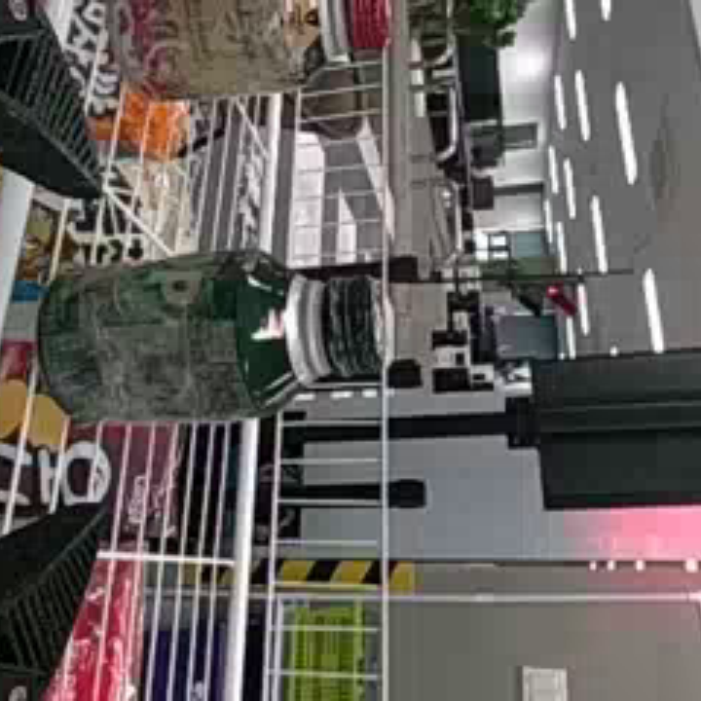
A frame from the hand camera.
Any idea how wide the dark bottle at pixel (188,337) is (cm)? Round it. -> 6
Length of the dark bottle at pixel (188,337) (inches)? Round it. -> 5
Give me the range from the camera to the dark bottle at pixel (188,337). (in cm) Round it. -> 23
